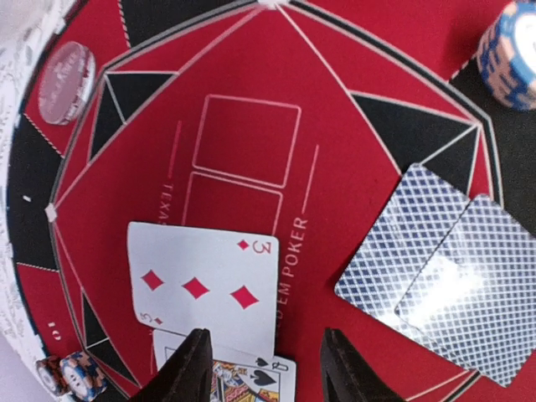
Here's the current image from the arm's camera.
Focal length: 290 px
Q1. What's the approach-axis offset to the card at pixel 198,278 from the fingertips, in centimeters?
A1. 4.2

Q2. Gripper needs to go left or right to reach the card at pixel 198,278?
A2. left

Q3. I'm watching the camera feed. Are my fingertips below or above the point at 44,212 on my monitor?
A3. below

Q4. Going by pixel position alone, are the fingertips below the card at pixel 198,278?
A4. yes

